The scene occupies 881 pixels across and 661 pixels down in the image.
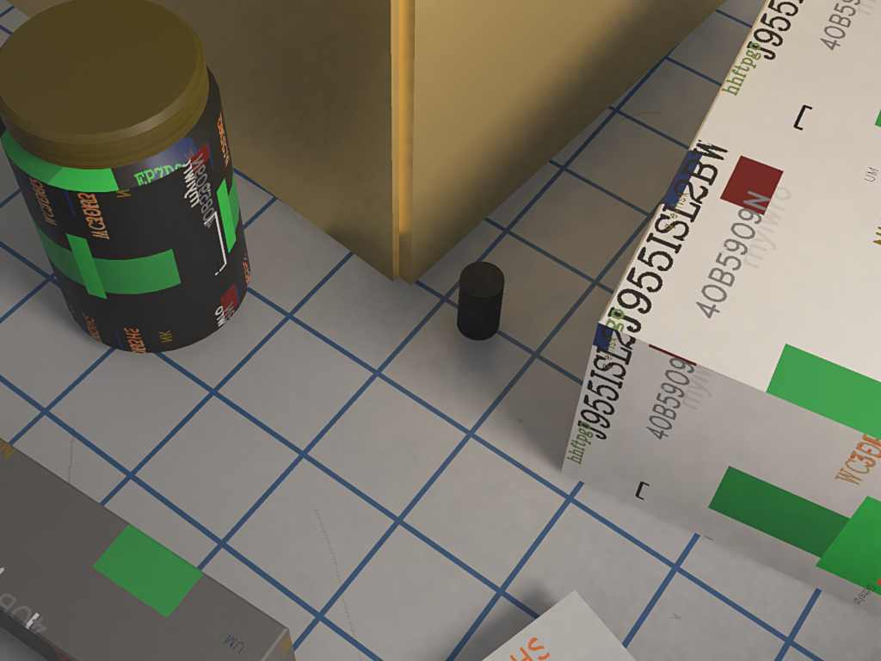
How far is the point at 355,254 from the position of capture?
18.38 inches

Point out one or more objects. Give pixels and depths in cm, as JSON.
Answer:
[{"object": "jar", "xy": [126, 170], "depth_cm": 35.7}]

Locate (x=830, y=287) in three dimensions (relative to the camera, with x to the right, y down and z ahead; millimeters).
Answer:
(115, -13, 346)

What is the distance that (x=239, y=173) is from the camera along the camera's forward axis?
1.605ft

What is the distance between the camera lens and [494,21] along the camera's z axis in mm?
388

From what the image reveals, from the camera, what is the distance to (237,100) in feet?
1.481

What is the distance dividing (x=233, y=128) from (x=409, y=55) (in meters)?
0.129

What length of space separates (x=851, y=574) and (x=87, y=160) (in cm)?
27.0

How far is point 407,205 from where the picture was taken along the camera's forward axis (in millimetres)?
422

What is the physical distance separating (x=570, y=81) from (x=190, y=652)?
0.261 meters

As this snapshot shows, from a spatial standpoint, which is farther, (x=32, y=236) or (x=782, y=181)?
(x=32, y=236)

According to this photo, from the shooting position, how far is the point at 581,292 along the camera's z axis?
46.0cm

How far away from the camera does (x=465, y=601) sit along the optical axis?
38.8 centimetres

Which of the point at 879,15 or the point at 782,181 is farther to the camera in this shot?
the point at 879,15

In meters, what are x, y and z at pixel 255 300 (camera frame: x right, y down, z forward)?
(-0.071, -0.011, 0.453)

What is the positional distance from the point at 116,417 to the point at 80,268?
6.0cm

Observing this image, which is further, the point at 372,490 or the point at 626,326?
the point at 372,490

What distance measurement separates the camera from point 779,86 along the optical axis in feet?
1.285
